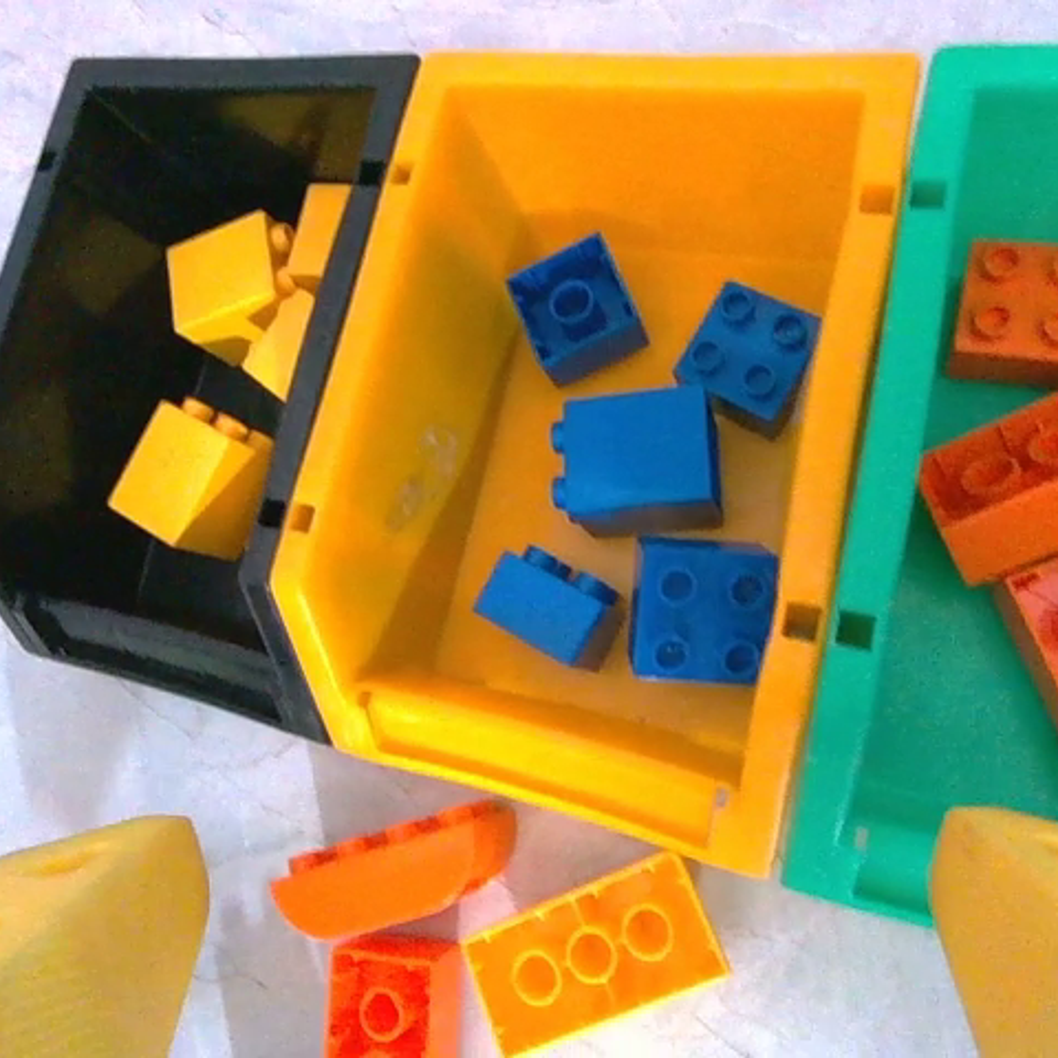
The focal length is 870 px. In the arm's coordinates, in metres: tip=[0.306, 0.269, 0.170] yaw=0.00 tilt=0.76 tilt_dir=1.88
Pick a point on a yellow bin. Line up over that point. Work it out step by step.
Yellow bin: pixel (651, 78)
Going straight down, the gripper lands at: (701, 804)
Gap right in the image ≈ 0.002 m
Gap up in the image ≈ 0.161 m
Image right, in the arm's axes = (cos(yaw), sin(yaw)) = (cos(0.00), sin(0.00)) = (1.000, 0.000)
Image up, in the arm's axes = (-sin(yaw), cos(yaw)) = (0.000, 1.000)
Move = gap right × image right + gap up × image up = 0.002 × (1.000, 0.000) + 0.161 × (0.000, 1.000) = (0.002, 0.161) m
New position = tip + move = (0.306, 0.269) + (0.002, 0.161) = (0.308, 0.430) m
Distance to move = √(0.002² + 0.161²) = 0.161 m
Lined up before the move (within 0.02 m)? 0.161 ≥ 0.02, so no
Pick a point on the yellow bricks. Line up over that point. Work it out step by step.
Yellow bricks: pixel (188, 474)
Going straight down, the gripper lands at: (701, 804)
Gap right in the image ≈ -0.155 m
Gap up in the image ≈ 0.096 m
Image right, in the arm's axes = (cos(yaw), sin(yaw)) = (cos(0.00), sin(0.00)) = (1.000, 0.000)
Image up, in the arm's axes = (-sin(yaw), cos(yaw)) = (0.000, 1.000)
Move = gap right × image right + gap up × image up = -0.155 × (1.000, 0.000) + 0.096 × (0.000, 1.000) = (-0.155, 0.096) m
New position = tip + move = (0.306, 0.269) + (-0.155, 0.096) = (0.151, 0.365) m
Distance to move = √((-0.155)² + 0.096²) = 0.182 m
Lined up before the move (within 0.02 m)? 0.182 ≥ 0.02, so no
